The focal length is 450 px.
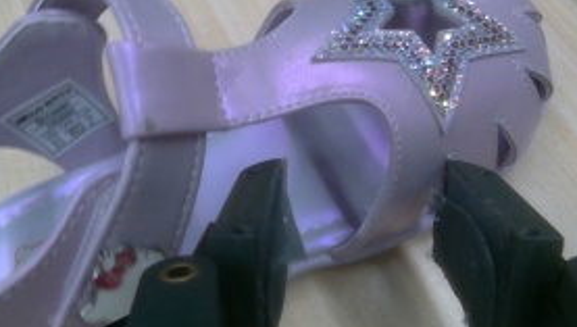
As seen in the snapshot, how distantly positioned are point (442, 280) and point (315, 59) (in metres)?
0.071

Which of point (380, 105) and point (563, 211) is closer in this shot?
point (380, 105)

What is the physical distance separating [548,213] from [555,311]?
2.78 inches

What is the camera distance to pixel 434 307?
4.68 inches

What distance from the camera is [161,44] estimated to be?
8.0cm

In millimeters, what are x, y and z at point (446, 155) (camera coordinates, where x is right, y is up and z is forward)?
(35, 2, 97)

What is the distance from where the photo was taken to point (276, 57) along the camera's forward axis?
0.300 ft

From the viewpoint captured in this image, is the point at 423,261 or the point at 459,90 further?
the point at 423,261

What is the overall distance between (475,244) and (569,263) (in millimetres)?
15

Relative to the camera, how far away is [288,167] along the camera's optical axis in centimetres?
12.7

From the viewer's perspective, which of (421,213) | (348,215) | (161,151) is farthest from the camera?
(348,215)

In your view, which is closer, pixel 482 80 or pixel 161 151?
pixel 161 151

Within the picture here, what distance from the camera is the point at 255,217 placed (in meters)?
0.077

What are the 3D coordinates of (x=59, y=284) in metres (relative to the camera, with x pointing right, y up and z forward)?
(-0.038, -0.020, 0.078)

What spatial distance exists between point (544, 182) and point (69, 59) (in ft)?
0.425

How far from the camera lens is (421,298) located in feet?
0.394

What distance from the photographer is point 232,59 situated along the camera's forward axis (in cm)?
8.9

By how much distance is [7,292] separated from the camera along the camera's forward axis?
0.247 feet

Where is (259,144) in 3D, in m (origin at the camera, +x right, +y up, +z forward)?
(-0.008, 0.005, 0.133)

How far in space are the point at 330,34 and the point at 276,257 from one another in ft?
0.157

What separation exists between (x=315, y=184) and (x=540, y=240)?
6.7cm

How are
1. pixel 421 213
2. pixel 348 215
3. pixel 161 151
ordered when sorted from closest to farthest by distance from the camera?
pixel 161 151 → pixel 421 213 → pixel 348 215

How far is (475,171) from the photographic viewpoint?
86 millimetres
